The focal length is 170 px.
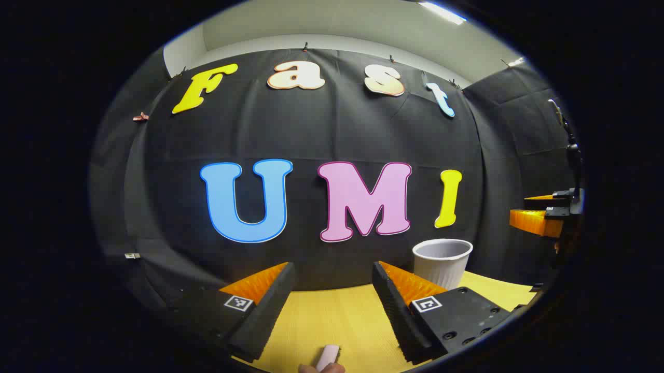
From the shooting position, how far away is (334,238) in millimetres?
536

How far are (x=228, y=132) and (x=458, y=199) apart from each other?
1.03 metres

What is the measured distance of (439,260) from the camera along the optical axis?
36.9 cm

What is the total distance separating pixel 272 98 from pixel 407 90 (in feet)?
1.93

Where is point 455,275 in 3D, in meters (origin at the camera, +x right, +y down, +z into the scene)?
(0.391, 0.307, 0.347)

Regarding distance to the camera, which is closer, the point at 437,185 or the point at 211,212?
the point at 211,212

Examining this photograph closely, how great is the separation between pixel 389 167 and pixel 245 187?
19.07 inches

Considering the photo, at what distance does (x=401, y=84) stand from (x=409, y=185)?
0.51 metres

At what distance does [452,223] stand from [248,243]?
868mm

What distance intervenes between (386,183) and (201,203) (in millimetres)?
654

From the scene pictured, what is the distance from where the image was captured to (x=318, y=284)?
556mm

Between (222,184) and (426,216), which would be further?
(426,216)

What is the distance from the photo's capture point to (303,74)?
47.2cm

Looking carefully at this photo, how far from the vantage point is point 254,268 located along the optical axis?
0.48 meters

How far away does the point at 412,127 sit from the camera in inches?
22.60

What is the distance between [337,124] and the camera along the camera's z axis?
509 mm

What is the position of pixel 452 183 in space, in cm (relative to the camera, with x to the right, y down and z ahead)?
(55.8, -3.7, 61.9)

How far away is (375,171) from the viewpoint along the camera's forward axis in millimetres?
541

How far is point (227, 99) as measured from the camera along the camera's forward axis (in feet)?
1.42

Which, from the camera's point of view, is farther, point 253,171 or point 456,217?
point 456,217

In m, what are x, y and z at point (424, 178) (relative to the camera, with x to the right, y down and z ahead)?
(0.370, -0.054, 0.591)
